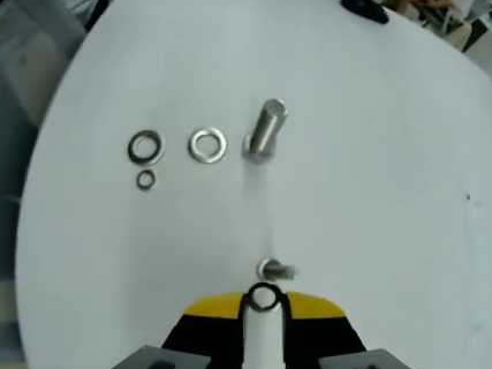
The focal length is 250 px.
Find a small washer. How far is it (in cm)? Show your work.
Pixel: (209, 132)
Edges: (188, 145), (226, 145)
Size in pixels = 226 − 188 = 38 px
True size ≈ 3.5 cm
Distance = focal length × true size ÷ size in pixels = 250 × 3.5 ÷ 38 = 23.0 cm
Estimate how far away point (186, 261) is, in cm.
18.4
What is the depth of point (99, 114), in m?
0.206
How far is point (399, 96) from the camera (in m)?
0.296
